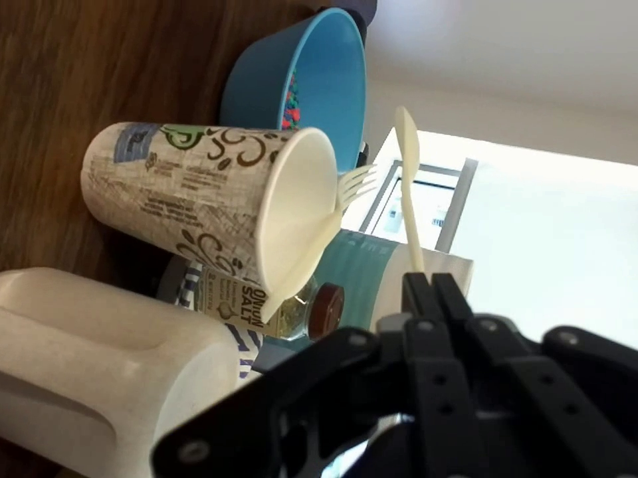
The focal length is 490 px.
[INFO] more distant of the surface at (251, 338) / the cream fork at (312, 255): The surface at (251, 338).
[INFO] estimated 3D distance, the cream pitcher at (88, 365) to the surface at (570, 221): 56.9 in.
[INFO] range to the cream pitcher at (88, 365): 7.1 in.
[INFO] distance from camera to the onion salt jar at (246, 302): 14.4 in.
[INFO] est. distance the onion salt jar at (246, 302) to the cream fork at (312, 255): 4.3 in.
